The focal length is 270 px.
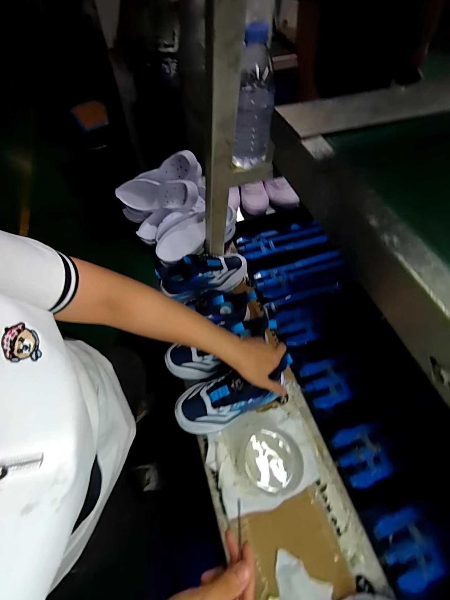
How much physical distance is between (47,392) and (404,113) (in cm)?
61.7

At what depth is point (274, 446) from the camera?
0.554m

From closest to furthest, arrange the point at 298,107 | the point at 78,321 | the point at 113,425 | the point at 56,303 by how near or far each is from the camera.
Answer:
the point at 56,303, the point at 78,321, the point at 113,425, the point at 298,107

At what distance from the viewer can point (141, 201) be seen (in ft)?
2.419

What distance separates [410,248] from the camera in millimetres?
312

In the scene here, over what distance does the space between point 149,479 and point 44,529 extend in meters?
1.048

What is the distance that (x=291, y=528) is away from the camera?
1.687ft

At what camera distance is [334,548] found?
0.509m

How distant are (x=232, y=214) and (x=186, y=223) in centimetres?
12.5

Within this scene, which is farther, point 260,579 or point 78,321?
point 260,579

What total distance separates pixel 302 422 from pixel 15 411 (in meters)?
0.520

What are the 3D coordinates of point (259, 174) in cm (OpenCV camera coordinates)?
(6.4, -24.8, 49.6)

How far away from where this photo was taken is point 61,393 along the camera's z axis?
22.0 centimetres

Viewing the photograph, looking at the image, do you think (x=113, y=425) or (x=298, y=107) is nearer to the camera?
(x=113, y=425)

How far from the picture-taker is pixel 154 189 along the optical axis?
2.361 ft

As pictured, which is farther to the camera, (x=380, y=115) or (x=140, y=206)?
(x=140, y=206)

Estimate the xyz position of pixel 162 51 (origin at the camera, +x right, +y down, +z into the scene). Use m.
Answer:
(-0.397, -1.592, 1.482)

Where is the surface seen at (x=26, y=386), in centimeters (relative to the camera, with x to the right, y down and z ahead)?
(-15.1, 6.4, 19.6)

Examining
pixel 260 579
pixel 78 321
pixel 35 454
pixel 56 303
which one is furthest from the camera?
pixel 260 579

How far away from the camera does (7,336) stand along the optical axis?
0.186m

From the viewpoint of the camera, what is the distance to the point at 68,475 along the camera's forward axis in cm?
21.2

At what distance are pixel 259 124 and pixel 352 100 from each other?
17.4 cm

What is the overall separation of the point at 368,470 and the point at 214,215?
617mm
